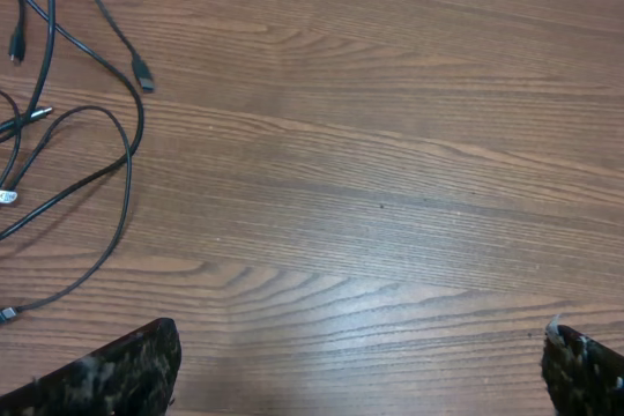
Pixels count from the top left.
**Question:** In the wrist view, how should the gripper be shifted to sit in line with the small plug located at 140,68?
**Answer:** 23.5 cm to the left and 3.2 cm up.

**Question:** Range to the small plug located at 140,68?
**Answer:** 38.7 cm.

